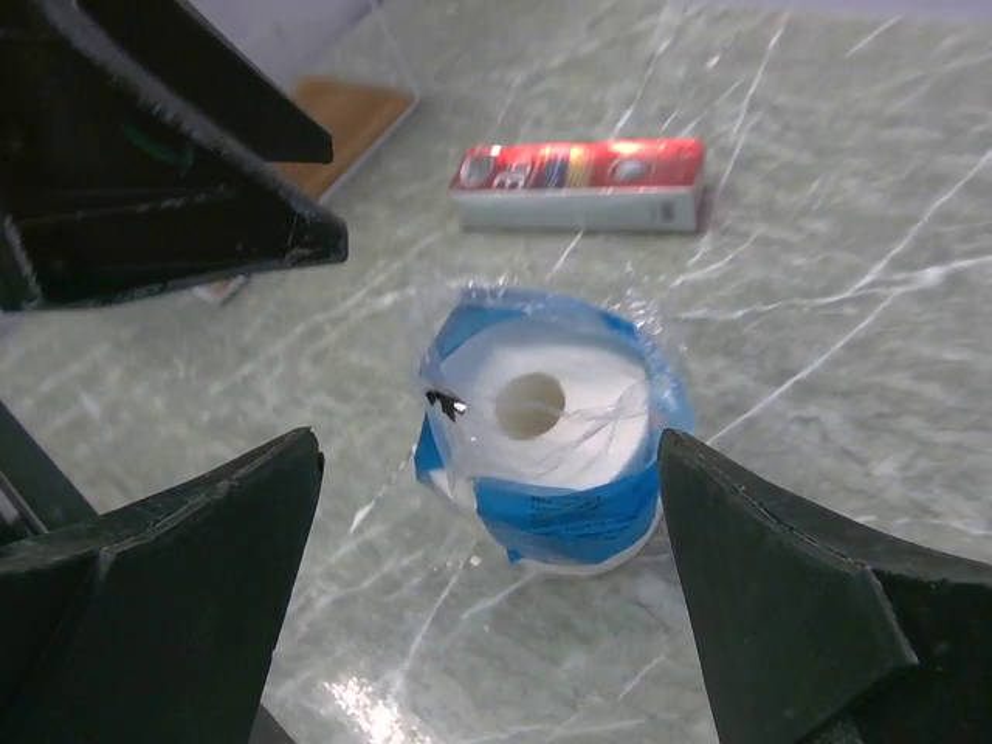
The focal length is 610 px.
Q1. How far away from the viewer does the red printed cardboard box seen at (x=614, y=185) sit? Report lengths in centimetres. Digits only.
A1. 44.3

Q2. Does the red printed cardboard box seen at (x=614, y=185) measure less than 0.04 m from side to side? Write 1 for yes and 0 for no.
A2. 0

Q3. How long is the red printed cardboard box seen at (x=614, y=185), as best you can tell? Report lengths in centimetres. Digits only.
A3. 19.8

